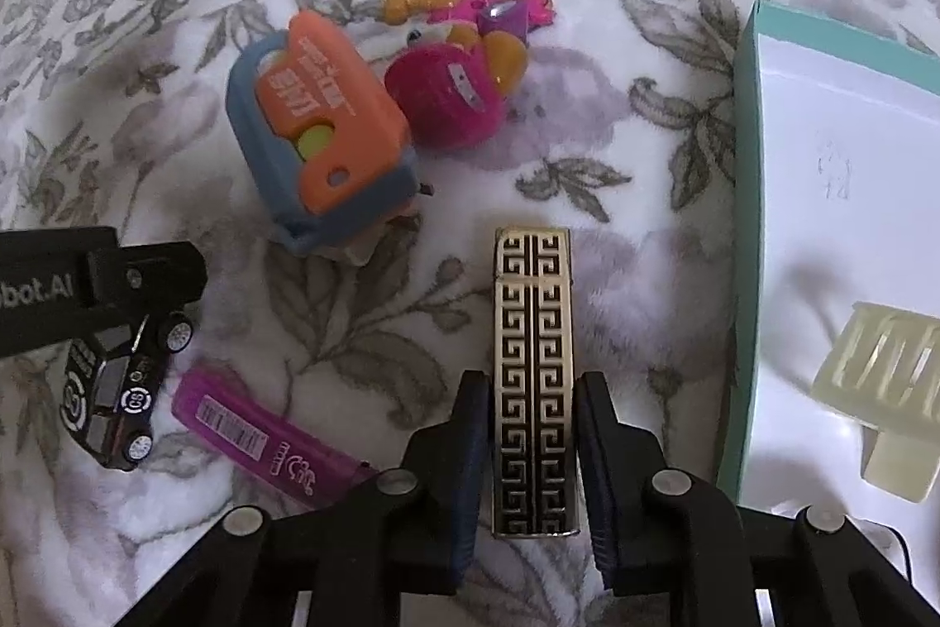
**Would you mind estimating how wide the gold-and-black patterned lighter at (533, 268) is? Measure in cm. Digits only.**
1.9

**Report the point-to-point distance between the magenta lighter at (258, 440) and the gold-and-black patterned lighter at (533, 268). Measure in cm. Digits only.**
9.0

